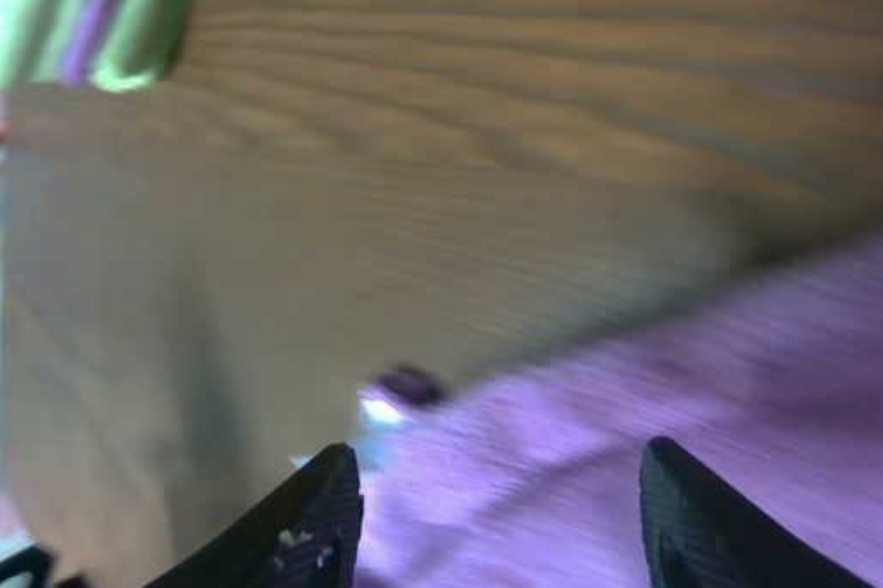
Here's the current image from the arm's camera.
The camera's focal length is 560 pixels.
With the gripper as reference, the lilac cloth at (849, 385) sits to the right.
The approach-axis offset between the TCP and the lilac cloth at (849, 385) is 30 millimetres.
